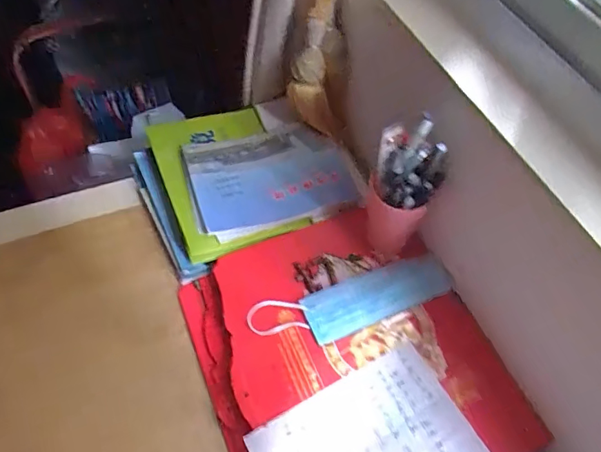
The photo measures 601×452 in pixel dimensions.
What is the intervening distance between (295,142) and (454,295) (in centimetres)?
29.2

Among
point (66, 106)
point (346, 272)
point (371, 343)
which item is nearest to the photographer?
point (371, 343)

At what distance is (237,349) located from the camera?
0.508 m

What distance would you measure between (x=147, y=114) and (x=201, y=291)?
460 millimetres

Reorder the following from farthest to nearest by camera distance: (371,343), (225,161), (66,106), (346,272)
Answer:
(66,106) > (225,161) > (346,272) > (371,343)

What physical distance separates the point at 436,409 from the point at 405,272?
159mm

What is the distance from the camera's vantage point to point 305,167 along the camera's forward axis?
0.631m

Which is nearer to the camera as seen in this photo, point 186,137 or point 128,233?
point 128,233

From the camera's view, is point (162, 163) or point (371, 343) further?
point (162, 163)

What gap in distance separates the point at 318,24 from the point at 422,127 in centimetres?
21.3

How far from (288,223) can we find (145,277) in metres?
0.190

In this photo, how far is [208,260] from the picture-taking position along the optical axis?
1.887ft

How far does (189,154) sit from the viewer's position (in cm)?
63.7

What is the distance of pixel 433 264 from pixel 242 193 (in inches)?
10.12

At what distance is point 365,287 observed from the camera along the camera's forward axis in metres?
0.557

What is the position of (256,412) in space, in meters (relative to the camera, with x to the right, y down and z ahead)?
(-0.045, 0.190, 0.476)

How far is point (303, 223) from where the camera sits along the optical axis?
603mm

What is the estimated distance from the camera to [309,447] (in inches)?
18.20

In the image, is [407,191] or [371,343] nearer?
[407,191]

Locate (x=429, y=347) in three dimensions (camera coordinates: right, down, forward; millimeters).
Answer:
(143, 135, 520)

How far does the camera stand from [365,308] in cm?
54.3

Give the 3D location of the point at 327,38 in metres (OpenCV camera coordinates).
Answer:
(0.034, -0.236, 0.588)

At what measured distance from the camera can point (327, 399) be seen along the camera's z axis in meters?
0.484
